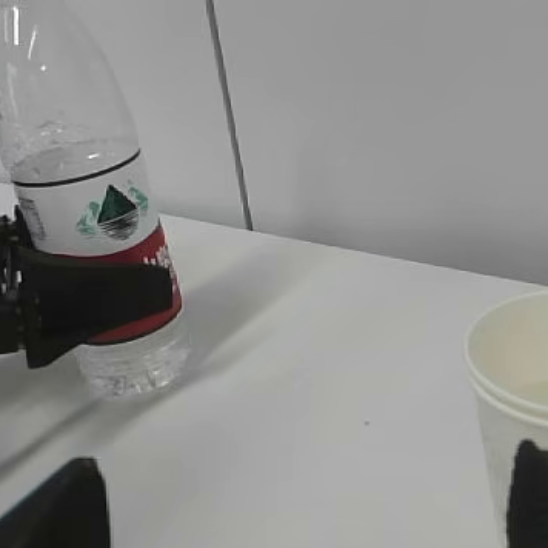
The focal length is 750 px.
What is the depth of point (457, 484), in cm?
33.2
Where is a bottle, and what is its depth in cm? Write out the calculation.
Pixel: (59, 114)
Endpoints: (24, 214), (145, 168)
Size in pixels = √((145 - 24)² + (214 - 168)²) = 129 px
Real size ≈ 6.3 cm
Distance = focal length · real size / size in pixels = 750 · 6.3 / 129 = 36.6 cm
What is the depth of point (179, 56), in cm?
56.8
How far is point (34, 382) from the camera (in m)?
0.47
